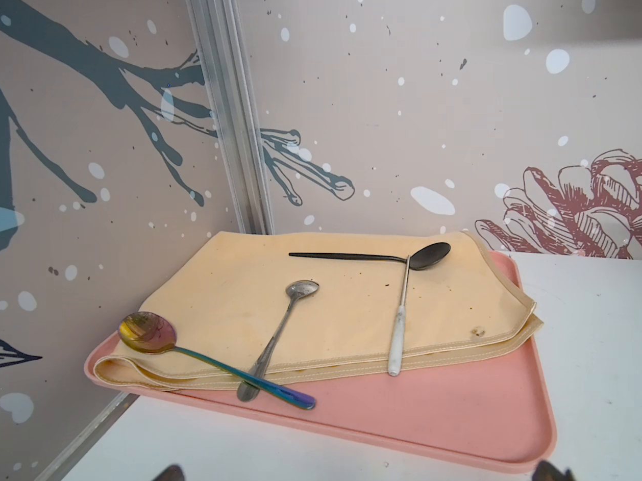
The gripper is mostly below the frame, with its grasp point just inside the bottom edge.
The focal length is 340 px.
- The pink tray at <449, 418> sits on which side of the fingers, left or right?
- I'm going with right.
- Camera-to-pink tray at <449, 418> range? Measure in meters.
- The camera is 0.241 m from the pink tray at <449, 418>.
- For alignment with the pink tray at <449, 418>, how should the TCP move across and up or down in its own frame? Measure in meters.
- The alignment correction needed for the pink tray at <449, 418> in the gripper frame is 0.067 m to the right and 0.101 m down.
